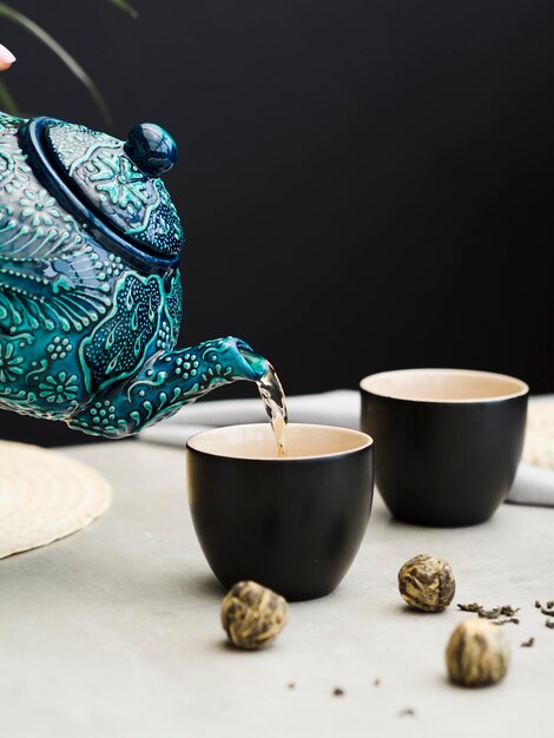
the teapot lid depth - 714 millimeters.
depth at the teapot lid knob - 723 millimeters.
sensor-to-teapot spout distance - 728 millimeters.
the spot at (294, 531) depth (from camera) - 701 millimeters.
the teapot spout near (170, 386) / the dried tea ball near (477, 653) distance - 184 millimeters.
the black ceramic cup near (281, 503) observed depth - 698 millimeters.
